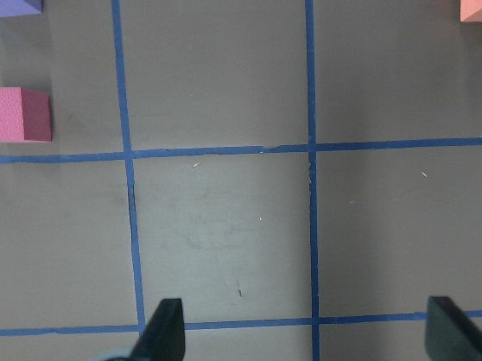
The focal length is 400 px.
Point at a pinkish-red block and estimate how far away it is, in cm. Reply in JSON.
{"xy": [20, 110], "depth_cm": 46.1}
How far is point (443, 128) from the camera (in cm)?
52.9
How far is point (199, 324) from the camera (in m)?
0.565
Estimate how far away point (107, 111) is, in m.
0.519
